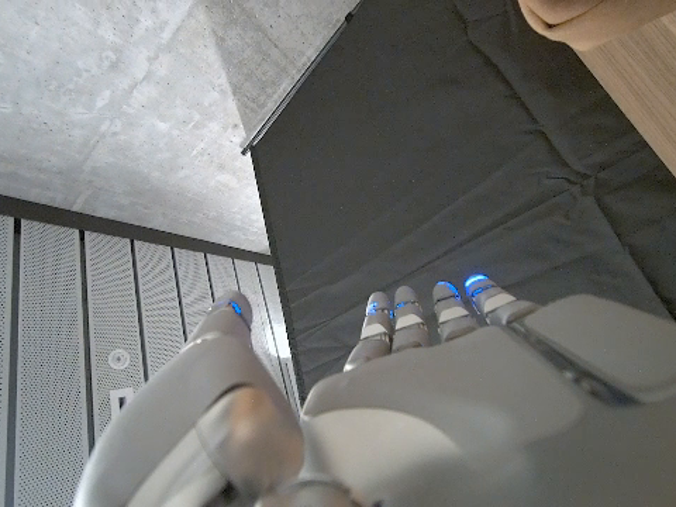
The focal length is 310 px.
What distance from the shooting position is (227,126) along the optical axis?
1.199 m

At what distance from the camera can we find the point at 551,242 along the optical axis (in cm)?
58.7

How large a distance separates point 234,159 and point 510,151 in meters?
1.077

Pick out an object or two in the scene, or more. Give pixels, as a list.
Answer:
- jacket (583, 14)

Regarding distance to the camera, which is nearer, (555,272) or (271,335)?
(555,272)

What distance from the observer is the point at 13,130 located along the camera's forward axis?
3.132 ft

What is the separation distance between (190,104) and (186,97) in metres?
0.027

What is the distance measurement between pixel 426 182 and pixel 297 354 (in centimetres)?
56.0

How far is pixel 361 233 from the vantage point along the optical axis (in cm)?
85.2

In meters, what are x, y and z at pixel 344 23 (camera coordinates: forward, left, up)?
(1.018, -0.017, 0.664)

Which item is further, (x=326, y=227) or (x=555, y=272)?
(x=326, y=227)

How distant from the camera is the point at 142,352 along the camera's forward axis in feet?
4.093

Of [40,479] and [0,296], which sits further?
[0,296]

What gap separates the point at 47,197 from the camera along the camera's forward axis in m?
1.191

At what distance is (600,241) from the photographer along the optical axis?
544mm

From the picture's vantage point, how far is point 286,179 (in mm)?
1089

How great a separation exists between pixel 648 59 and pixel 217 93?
1.085 m

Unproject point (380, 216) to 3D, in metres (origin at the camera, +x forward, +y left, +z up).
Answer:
(0.822, -0.110, 0.087)
